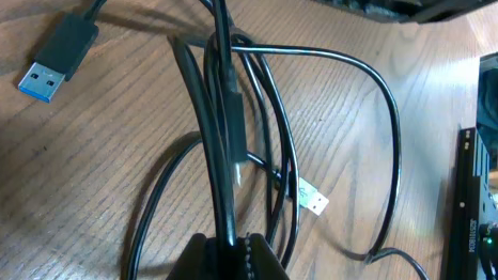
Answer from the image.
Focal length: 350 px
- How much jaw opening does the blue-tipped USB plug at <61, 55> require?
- 0.015 meters
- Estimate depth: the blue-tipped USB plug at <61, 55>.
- 0.136 meters
